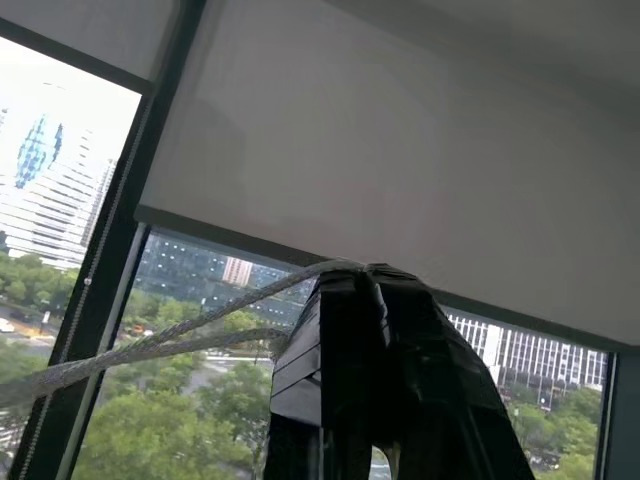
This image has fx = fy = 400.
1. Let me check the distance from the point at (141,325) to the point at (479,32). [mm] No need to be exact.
955 millimetres
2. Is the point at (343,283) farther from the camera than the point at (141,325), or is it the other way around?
the point at (141,325)
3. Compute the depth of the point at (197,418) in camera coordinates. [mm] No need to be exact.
776 millimetres
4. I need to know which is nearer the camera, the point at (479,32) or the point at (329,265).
the point at (329,265)
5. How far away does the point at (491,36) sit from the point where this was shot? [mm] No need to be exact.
875 millimetres
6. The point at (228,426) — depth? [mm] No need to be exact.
792 millimetres
